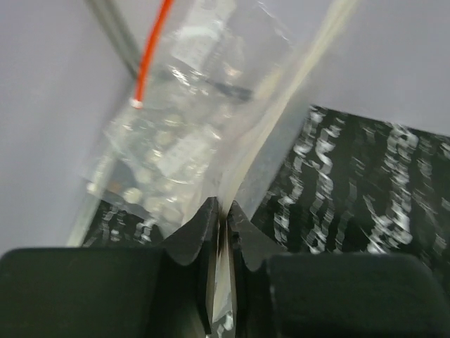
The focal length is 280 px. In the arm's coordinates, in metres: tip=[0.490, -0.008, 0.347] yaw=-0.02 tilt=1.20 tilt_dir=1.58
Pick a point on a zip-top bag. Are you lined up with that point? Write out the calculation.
Zip-top bag: pixel (158, 170)
Spot straight below the gripper: (235, 248)
Offset right in the picture ≈ -0.138 m
Offset up in the picture ≈ 0.133 m
Picture right, in the arm's axes = (cos(yaw), sin(yaw)) = (cos(-0.02), sin(-0.02)) = (1.000, -0.020)
Picture up, in the arm's axes = (-sin(yaw), cos(yaw)) = (0.020, 1.000)
Move = offset right × picture right + offset up × picture up = -0.138 × (1.000, -0.020) + 0.133 × (0.020, 1.000) = (-0.135, 0.136) m
Target = tip + move = (0.490, -0.008) + (-0.135, 0.136) = (0.355, 0.128) m
Distance to move = √((-0.135)² + 0.136²) = 0.192 m
Lined up (within 0.02 m)? 0.192 ≥ 0.02, so no
